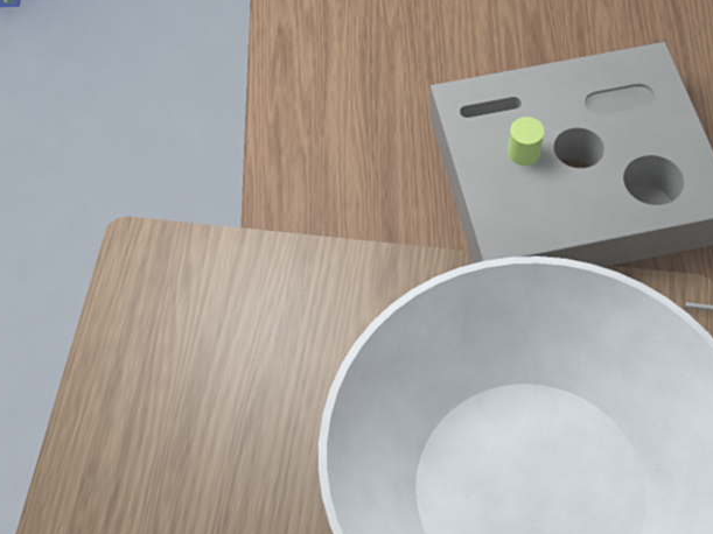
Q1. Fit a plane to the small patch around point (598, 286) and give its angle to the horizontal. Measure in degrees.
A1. 64

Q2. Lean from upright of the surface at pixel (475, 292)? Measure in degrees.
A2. 31

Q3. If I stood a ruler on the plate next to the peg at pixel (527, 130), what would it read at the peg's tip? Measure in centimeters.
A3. 2.4

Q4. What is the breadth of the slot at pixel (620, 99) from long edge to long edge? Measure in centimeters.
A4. 2.0

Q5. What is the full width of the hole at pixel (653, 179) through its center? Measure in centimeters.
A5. 3.9

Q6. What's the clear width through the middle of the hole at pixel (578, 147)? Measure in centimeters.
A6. 3.4

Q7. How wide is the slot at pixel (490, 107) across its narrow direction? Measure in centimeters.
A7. 1.1

